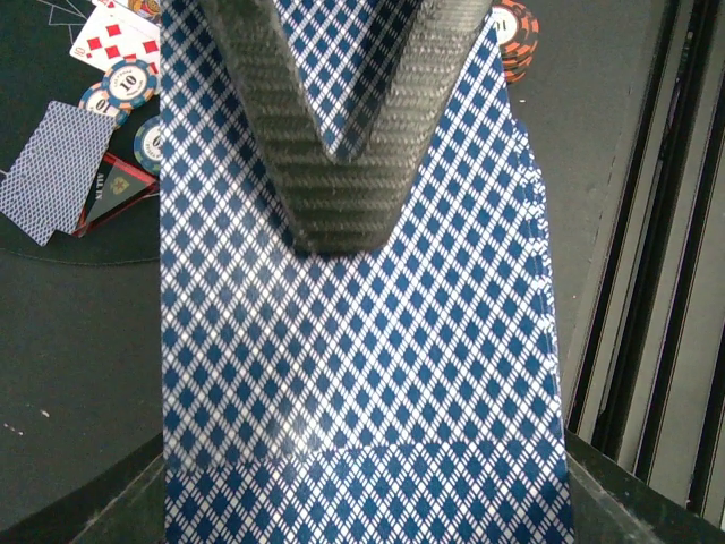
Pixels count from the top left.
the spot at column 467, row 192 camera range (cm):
7.6
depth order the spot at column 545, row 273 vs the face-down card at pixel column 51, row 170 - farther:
face-down card at pixel column 51, row 170
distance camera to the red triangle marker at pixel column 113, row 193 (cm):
30.3
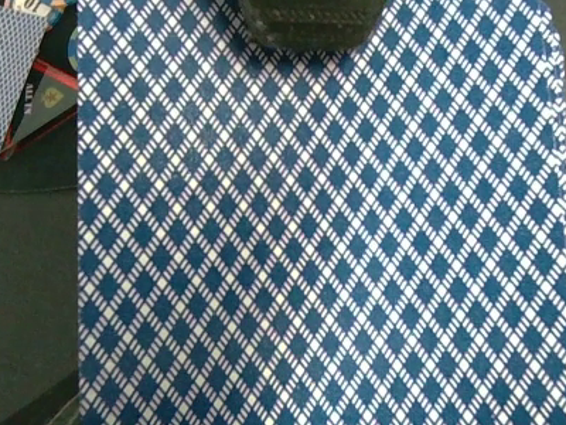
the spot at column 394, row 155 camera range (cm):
7.3
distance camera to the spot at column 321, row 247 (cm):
7.3
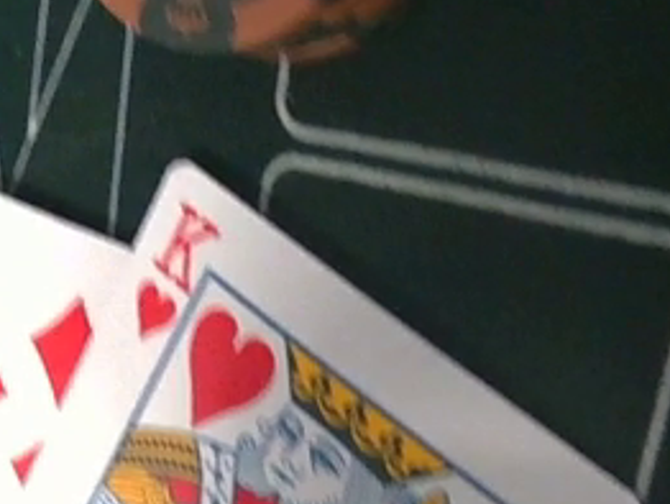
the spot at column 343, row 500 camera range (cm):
10.5
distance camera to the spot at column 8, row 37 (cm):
12.5
